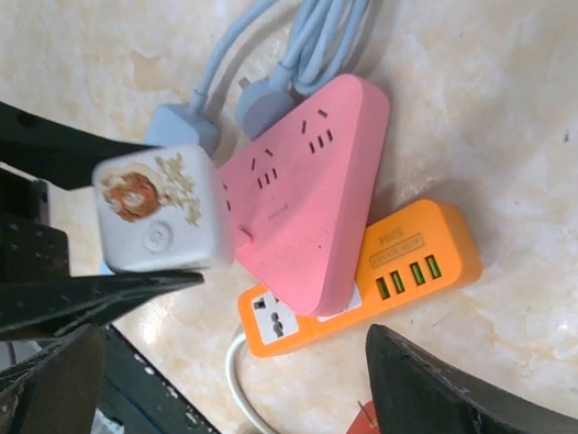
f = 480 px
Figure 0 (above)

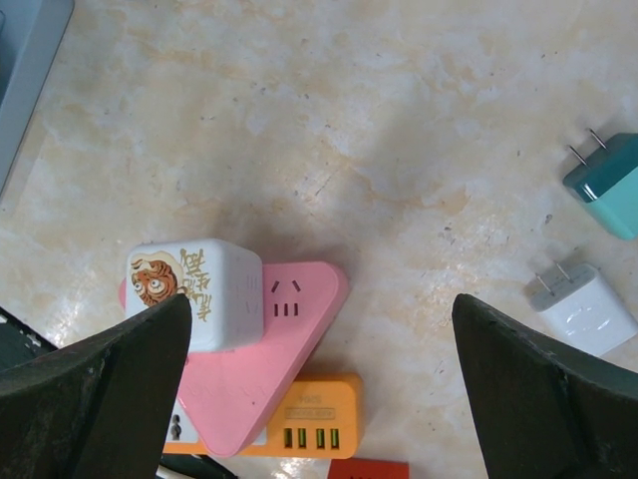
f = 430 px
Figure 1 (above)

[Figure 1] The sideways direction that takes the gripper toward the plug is right.
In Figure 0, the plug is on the left.
